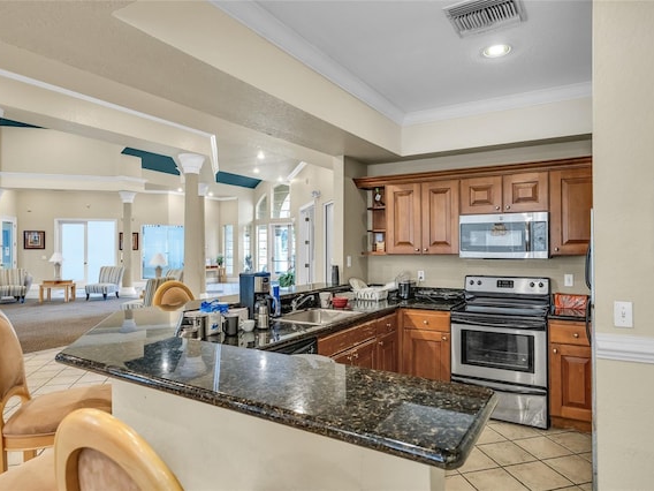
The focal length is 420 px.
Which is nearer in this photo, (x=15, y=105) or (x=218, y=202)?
(x=15, y=105)

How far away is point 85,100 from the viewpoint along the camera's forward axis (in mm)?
5040

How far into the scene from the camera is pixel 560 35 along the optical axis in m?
2.62

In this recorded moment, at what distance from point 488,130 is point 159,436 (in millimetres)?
3655

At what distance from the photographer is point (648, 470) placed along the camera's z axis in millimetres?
1785

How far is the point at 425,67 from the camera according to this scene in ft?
10.3

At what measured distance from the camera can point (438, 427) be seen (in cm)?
75

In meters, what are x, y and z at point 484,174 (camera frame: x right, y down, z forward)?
(1.44, -0.65, 3.79)

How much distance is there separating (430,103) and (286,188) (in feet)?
30.1

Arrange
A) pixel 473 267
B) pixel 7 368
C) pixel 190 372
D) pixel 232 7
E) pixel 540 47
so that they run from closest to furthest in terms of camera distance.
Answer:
pixel 190 372, pixel 7 368, pixel 232 7, pixel 540 47, pixel 473 267

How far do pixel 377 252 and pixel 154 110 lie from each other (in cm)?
276

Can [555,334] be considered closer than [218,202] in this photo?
Yes

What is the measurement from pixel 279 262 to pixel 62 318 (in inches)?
233

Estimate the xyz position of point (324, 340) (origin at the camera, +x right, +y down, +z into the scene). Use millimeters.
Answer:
(-16, 611, 2697)

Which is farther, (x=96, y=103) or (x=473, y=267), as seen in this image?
(x=96, y=103)

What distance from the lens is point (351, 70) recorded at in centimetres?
320

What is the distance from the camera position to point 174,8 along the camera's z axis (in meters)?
2.02

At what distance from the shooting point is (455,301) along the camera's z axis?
4.11m

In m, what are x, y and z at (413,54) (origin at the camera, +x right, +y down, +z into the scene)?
(0.61, -1.34, 2.93)

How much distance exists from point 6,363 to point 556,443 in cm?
333

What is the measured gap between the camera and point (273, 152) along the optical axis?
7047mm

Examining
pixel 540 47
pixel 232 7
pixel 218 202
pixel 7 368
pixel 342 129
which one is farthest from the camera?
pixel 218 202

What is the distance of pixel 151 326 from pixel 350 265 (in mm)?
2539
